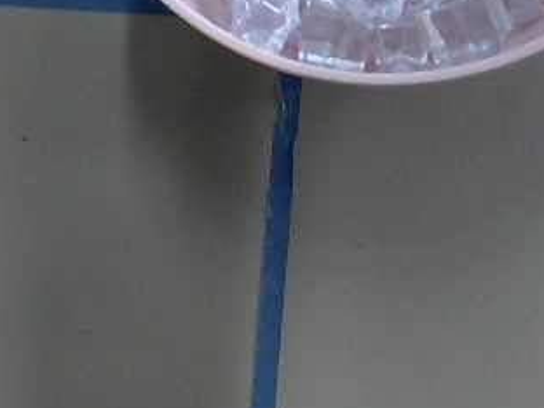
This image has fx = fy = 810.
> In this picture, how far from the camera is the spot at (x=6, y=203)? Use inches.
13.6
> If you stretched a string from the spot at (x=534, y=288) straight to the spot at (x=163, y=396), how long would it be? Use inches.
6.3
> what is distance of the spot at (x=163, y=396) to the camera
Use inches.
13.2
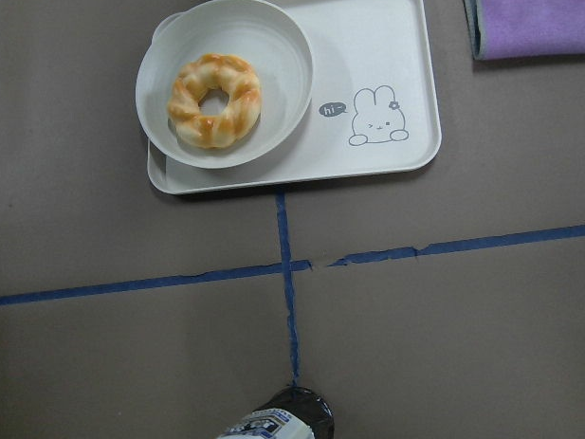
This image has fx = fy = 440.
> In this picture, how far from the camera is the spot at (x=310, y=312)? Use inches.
16.7
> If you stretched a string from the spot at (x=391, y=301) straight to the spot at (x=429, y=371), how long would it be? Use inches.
2.7
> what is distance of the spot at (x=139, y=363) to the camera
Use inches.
17.6
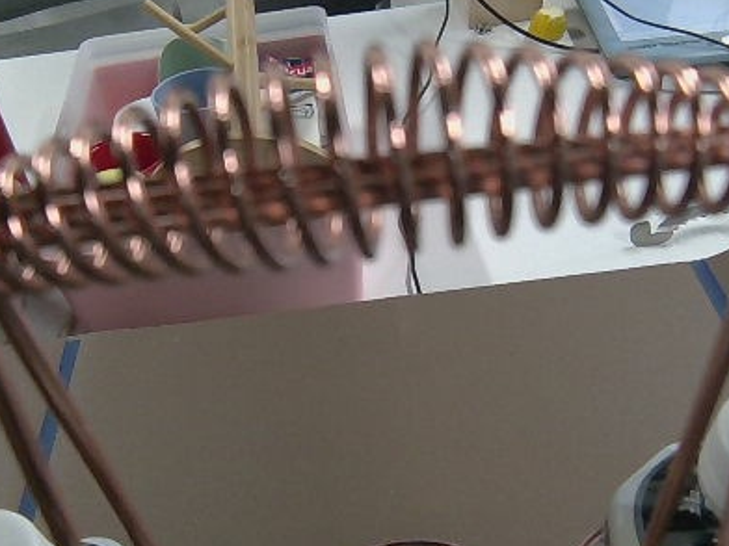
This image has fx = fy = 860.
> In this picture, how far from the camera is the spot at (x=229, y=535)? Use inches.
16.8
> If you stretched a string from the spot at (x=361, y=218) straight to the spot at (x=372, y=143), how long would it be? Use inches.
0.3
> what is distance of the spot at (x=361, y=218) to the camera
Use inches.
3.3
